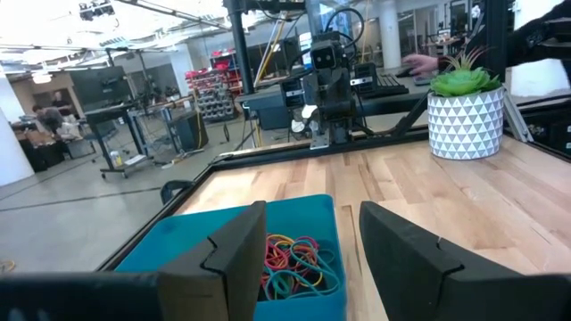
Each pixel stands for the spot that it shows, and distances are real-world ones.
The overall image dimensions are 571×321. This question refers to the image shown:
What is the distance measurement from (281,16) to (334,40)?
36.39 inches

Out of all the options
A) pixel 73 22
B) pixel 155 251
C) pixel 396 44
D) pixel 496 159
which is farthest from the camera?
pixel 73 22

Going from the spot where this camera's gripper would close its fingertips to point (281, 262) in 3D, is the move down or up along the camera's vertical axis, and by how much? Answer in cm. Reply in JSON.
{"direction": "down", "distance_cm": 9.6}

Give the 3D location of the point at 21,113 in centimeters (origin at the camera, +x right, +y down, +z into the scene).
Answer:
(-395.0, -73.5, 423.9)

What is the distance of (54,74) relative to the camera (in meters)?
4.233

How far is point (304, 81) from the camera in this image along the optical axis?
620 millimetres

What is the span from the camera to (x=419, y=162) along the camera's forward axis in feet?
1.971

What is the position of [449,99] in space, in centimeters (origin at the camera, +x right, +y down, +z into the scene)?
(31.2, -12.4, 55.5)

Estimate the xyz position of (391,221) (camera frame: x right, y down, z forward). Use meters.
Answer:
(0.031, 0.017, 0.086)

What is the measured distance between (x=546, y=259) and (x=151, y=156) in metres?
4.179

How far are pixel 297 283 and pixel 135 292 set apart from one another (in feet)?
1.002

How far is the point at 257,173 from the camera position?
752 millimetres

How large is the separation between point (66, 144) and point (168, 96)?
1.793 metres

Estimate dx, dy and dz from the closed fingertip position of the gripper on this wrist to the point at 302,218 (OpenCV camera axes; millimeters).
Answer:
(11, 58, 296)

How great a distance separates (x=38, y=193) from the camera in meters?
3.789

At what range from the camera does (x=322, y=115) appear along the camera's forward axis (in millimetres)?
694

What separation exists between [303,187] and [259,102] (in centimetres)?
68.4

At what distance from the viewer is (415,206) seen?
460 millimetres

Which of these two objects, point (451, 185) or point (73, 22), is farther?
point (73, 22)

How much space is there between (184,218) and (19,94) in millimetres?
5452

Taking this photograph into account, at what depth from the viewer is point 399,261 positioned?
76 millimetres

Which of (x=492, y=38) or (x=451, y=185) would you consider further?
(x=492, y=38)

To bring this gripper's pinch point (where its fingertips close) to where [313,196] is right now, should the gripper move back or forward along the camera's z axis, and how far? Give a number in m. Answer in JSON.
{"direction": "forward", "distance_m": 0.288}

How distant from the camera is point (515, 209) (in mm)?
399

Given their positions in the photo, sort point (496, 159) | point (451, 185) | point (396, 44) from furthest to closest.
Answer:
point (396, 44)
point (496, 159)
point (451, 185)

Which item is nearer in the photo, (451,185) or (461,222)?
(461,222)

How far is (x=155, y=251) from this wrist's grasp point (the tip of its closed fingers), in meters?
0.349
